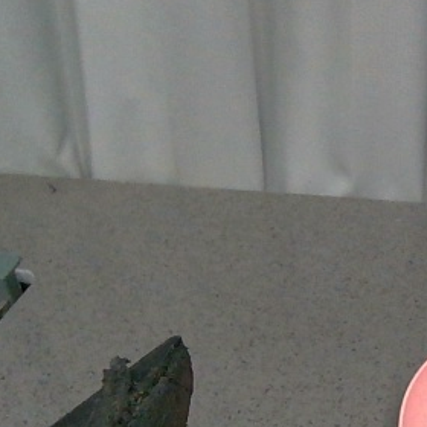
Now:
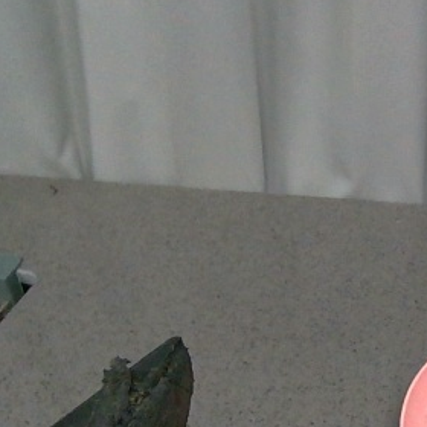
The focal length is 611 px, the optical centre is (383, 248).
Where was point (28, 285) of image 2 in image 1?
[26, 285]
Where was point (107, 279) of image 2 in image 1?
[106, 278]
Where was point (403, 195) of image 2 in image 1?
[402, 194]
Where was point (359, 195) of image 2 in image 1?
[358, 194]
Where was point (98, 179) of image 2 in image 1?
[97, 177]
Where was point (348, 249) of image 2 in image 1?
[347, 247]
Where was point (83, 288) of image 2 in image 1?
[81, 288]
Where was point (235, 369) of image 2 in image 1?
[234, 368]
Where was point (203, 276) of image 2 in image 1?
[202, 275]
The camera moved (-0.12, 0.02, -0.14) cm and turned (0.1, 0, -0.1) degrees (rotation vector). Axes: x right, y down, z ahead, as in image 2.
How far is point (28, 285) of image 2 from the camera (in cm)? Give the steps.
In image 1: (26, 285)
Lens distortion: small
With the camera's turn undone = (26, 285) rotated by (-0.1, 0, 0.1) degrees = (26, 285)
Shift in x = 26 - 28 = -2 px, too small to triangulate
Depth ≈ 58.8 cm
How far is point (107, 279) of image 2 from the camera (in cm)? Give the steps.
In image 1: (106, 278)
Lens distortion: small
With the camera's turn undone = (106, 278) rotated by (-0.1, 0, 0.1) degrees = (106, 279)
Shift in x = 106 - 107 = -1 px, too small to triangulate
Depth ≈ 57.2 cm
